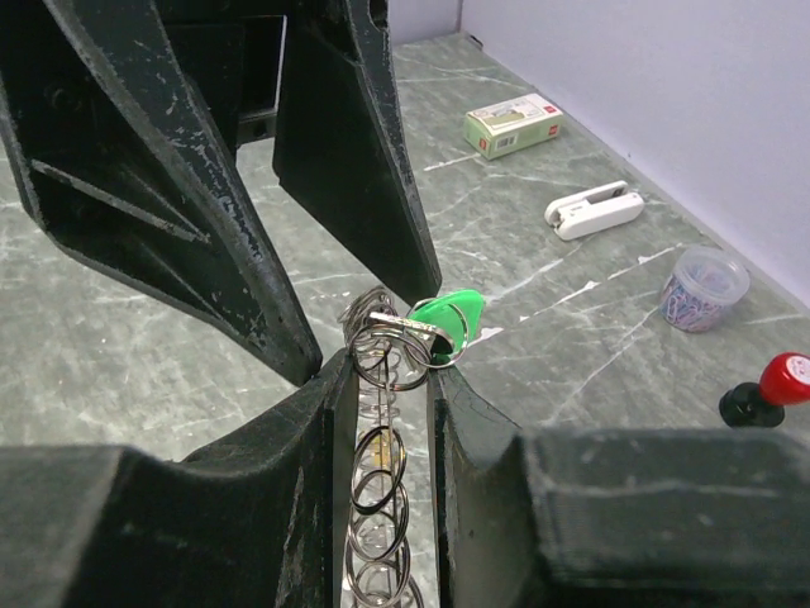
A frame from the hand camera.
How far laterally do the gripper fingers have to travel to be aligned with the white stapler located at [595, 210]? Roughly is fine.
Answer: Just about 7 inches to the right.
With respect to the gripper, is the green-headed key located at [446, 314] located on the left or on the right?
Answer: Should be right.
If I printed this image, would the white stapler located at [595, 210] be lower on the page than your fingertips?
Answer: No.
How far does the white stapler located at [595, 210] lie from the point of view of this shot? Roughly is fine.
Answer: Close to 20 inches.
